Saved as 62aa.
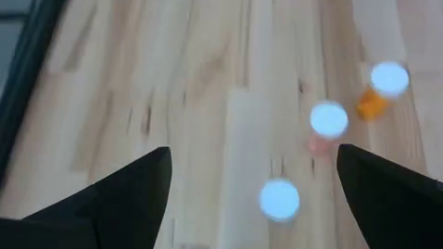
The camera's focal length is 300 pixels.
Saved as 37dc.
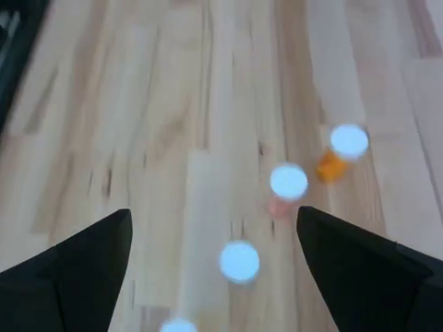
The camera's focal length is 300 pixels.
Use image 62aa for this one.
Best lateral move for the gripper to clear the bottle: left.
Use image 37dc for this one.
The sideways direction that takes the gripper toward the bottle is right.
